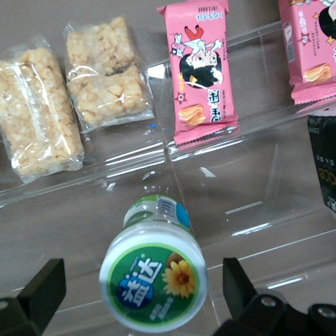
Measured left/right from the fingertips, the gum seen at [153, 283] sits 0.5 centimetres to the right.
